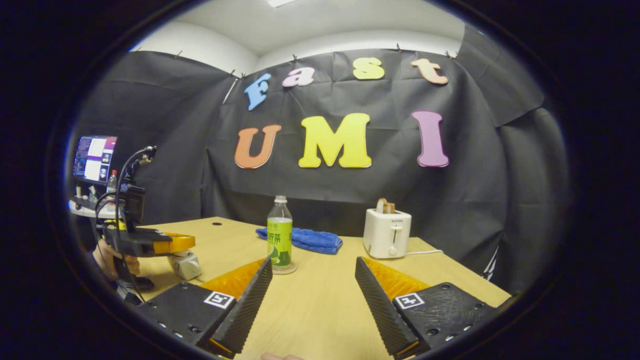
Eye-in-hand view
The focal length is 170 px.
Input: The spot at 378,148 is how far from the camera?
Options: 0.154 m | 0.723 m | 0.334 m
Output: 0.723 m
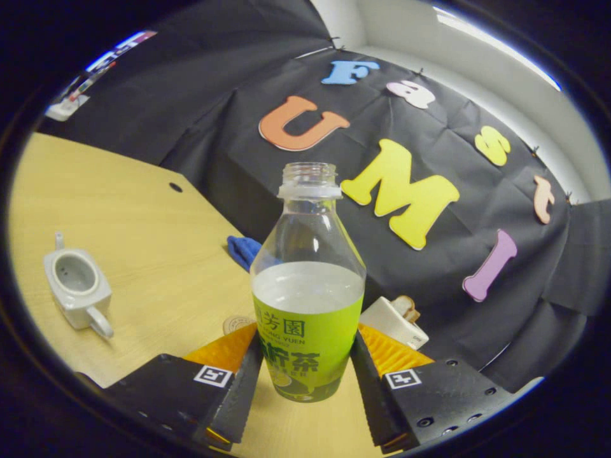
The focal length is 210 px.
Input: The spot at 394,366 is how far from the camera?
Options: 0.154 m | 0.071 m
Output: 0.071 m
